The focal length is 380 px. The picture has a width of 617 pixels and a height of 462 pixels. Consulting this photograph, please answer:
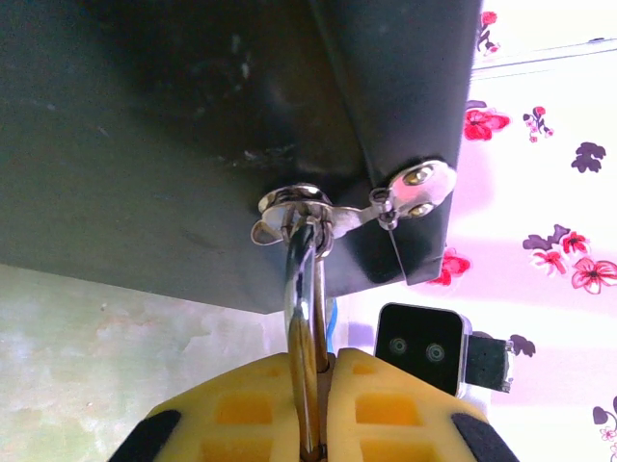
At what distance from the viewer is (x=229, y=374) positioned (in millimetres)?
77

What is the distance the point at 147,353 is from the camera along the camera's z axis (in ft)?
0.554

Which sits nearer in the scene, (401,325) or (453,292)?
(401,325)

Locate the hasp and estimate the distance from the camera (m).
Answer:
(294, 202), 0.065 m

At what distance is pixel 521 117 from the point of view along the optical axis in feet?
2.236

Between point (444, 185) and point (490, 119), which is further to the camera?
point (490, 119)

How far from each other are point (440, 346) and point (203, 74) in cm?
17.4

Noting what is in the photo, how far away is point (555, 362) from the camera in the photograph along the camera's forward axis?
574 mm

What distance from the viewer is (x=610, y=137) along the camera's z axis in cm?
63.2

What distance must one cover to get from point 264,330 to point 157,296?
0.130m

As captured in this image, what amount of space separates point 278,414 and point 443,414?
2.7 centimetres

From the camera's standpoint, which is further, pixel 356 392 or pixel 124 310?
pixel 124 310

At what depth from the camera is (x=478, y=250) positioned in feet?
2.119

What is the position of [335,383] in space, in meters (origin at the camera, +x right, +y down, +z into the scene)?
(0.005, 0.029, 0.072)

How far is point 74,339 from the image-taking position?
0.134 m

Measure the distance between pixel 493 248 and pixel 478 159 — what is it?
6.57 inches

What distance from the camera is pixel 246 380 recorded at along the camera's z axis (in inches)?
2.90

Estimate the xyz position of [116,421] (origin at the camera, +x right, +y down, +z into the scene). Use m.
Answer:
(-0.078, 0.077, 0.151)
